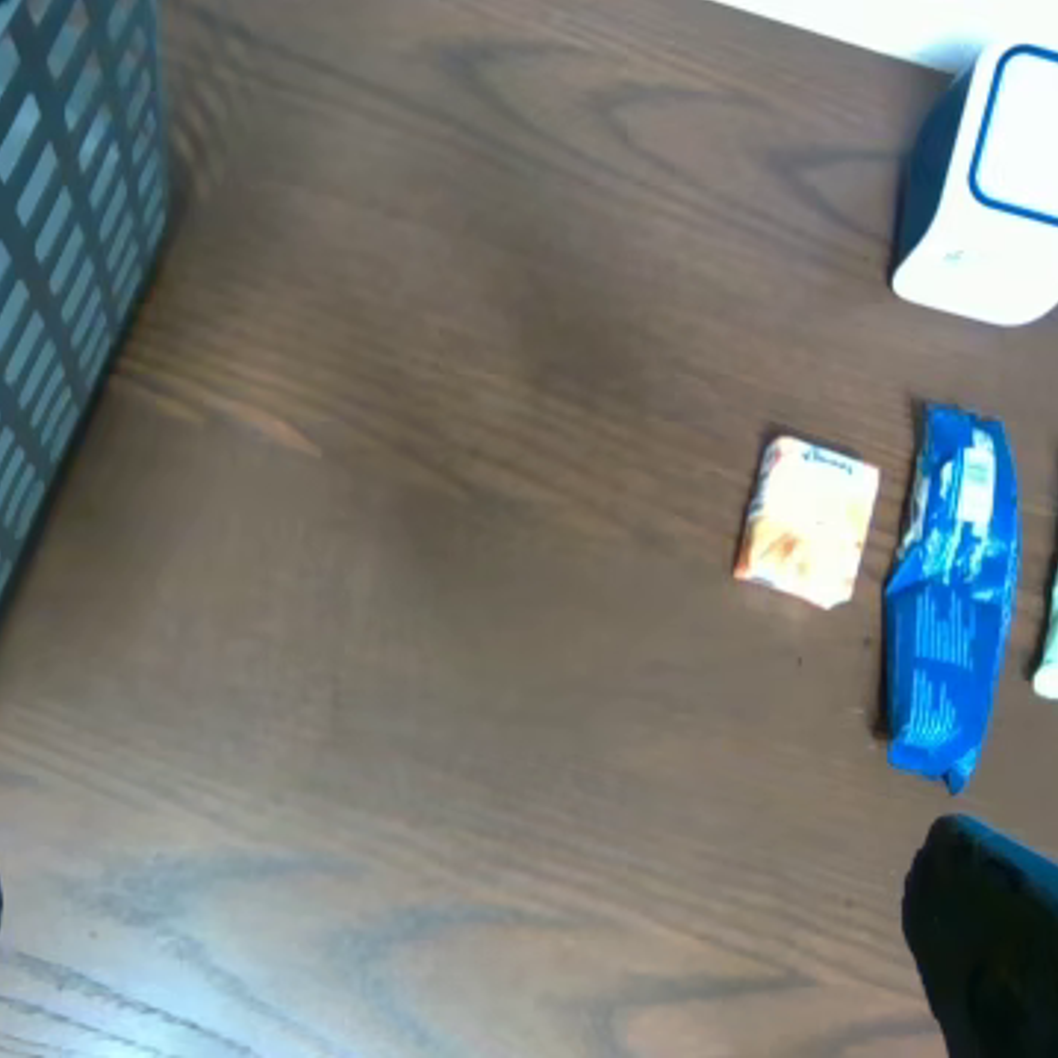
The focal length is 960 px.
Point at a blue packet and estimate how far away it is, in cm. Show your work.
Location: (959, 552)
Endpoints: (911, 770), (989, 419)
Size in the image = √((989 - 911)² + (770 - 419)²) = 360 px
True size ≈ 18.5 cm
Depth = focal length × true size / size in the image = 960 × 18.5 / 360 = 49.3 cm
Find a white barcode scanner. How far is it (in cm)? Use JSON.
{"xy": [1012, 172], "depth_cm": 48.3}
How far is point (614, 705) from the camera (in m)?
0.46
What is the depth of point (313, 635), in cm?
45.6
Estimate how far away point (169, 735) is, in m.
0.44
